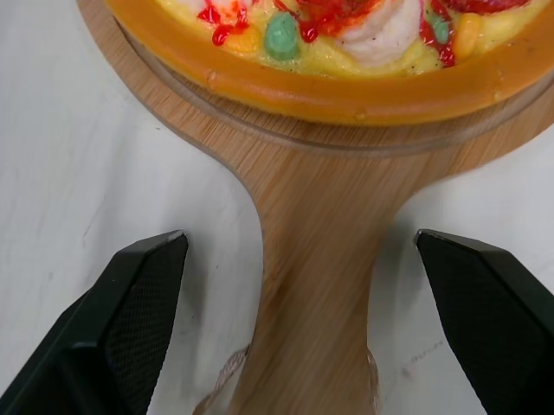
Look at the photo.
Is the separation between the handle seen at (315, 284) and the camera under 200 millimetres?
=> Yes.
At what distance from the camera does the point at (524, 28) appear?
=> Approximately 87 millimetres.
Camera distance of the point at (400, 235)?
=> Approximately 102 millimetres.
Range to the point at (254, 155)?
=> Approximately 100 millimetres.
Along the viewing direction, how far away is the point at (406, 132)?
=> Approximately 98 millimetres.
Tell me the distance between the handle seen at (315, 284) and the point at (254, 155).
=> Approximately 41 millimetres.
How far is the point at (400, 235) located from the point at (524, 28)?
=> Approximately 63 millimetres.
Depth estimate for the point at (314, 128), please.
=> Approximately 97 millimetres.
